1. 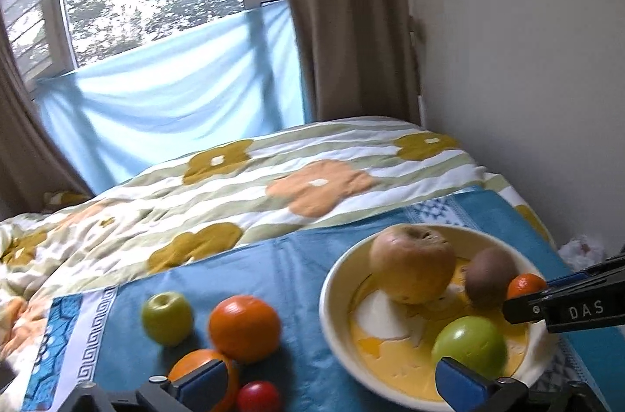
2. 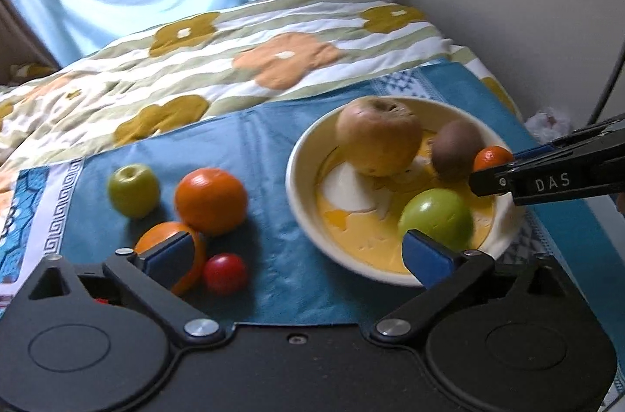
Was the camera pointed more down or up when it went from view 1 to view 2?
down

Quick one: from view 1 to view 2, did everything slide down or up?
up

